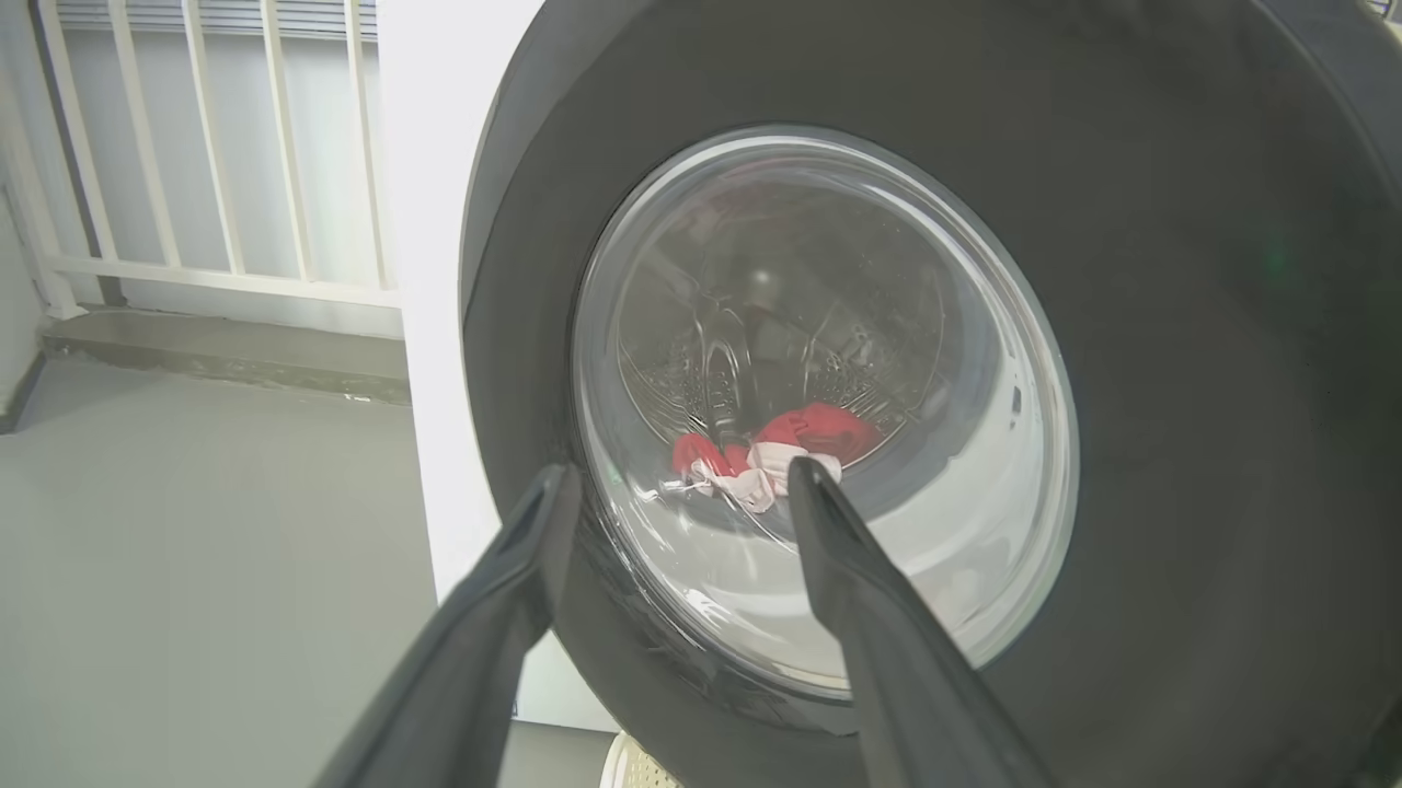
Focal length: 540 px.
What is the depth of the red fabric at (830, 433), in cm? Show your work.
True size ≈ 9.8 cm
Endpoints: (776, 419), (875, 445)
Size in the image = √((875 - 776)² + (445 - 419)²) = 102 px
Depth = focal length · true size / size in the image = 540 · 9.8 / 102 = 51.9 cm
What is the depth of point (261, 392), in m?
1.285
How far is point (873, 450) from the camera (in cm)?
51.0
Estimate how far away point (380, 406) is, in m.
1.279
